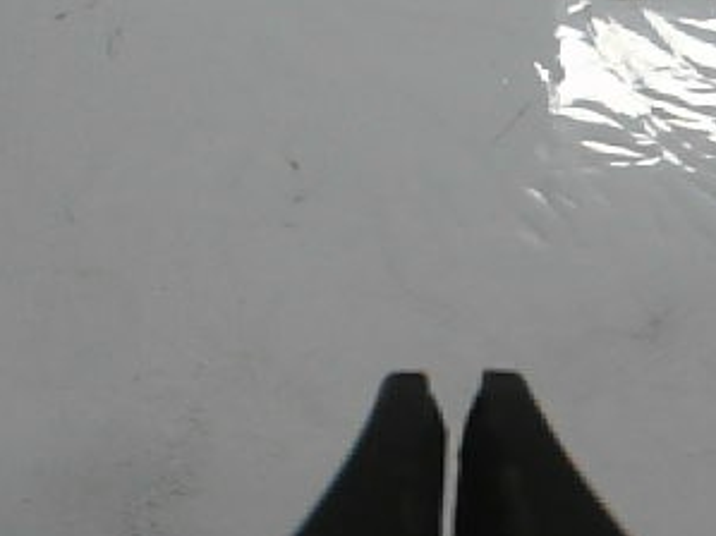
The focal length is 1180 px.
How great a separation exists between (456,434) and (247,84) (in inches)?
4.18

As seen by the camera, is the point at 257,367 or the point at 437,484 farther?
the point at 257,367

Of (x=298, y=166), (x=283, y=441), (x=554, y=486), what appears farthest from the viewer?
(x=298, y=166)

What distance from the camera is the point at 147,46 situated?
11.16 inches

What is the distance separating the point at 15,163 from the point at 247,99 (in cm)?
5.3

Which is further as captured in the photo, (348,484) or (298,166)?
(298,166)

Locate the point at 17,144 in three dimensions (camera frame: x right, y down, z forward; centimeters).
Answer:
(-7.6, -2.8, 27.3)

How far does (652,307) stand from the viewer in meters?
0.254

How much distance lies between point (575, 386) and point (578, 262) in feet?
0.091

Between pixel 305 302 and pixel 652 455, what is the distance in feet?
0.259

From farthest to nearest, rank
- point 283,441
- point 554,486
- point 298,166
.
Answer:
point 298,166, point 283,441, point 554,486

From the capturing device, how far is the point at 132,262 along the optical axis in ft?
0.861

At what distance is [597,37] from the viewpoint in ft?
0.921

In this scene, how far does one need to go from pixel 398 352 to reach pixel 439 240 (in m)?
0.027

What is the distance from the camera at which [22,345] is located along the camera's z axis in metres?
0.256

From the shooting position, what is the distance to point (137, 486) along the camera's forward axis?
246mm

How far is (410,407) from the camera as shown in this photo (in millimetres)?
105

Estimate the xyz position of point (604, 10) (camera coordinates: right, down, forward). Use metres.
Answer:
(0.061, -0.063, 0.283)

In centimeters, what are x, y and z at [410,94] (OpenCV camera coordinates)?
(1.2, -4.1, 27.8)

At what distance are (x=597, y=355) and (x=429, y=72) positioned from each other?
7.9cm

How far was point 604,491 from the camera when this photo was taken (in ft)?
0.792

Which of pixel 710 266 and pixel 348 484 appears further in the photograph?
pixel 710 266

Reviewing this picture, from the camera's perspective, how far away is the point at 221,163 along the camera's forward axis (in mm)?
272
